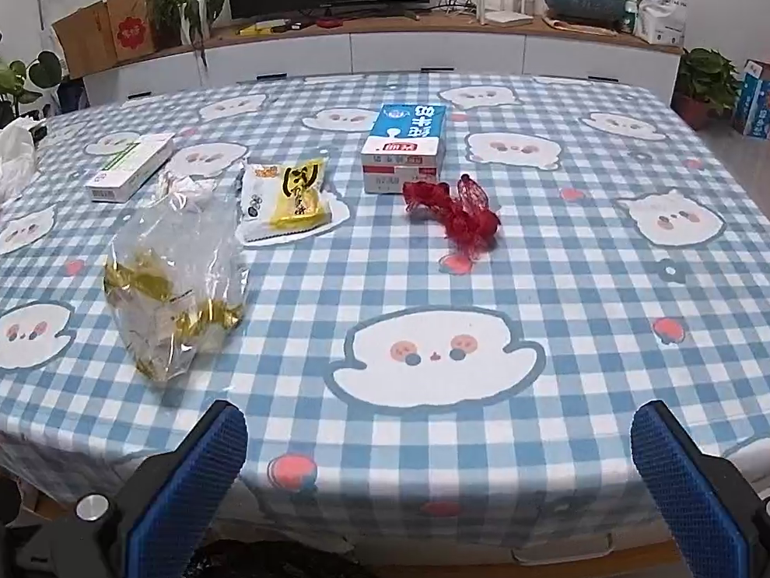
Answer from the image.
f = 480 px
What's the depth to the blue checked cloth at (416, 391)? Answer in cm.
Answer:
26.6 cm
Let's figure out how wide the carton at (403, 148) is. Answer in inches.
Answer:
2.7 in
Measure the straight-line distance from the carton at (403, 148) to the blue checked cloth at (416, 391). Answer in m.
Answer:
0.218 m
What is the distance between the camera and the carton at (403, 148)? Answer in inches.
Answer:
15.6 in
